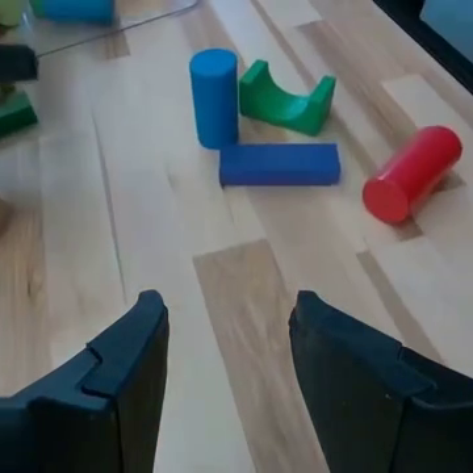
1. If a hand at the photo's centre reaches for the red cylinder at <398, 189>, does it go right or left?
right
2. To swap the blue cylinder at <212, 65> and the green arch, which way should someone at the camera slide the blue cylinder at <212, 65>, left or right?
right
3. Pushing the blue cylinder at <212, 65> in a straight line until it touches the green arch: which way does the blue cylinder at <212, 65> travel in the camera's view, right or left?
right
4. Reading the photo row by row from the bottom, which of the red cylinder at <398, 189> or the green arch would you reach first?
the red cylinder
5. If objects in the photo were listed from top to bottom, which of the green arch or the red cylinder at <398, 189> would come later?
the red cylinder
